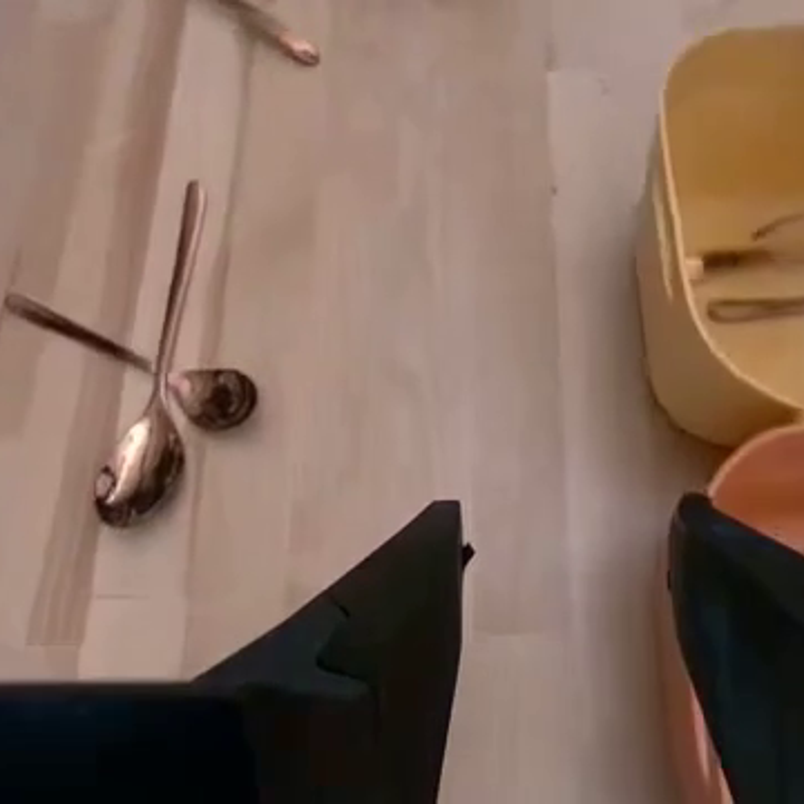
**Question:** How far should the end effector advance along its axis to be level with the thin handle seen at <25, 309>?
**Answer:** 293 millimetres.

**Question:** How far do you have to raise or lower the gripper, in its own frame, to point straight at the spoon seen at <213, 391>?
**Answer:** Down: 71 millimetres.

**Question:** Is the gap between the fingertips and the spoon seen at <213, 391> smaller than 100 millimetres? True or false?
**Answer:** False.

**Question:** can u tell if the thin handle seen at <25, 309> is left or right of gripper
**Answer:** Left.

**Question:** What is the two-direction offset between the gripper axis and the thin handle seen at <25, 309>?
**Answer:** Left: 269 millimetres, down: 33 millimetres.

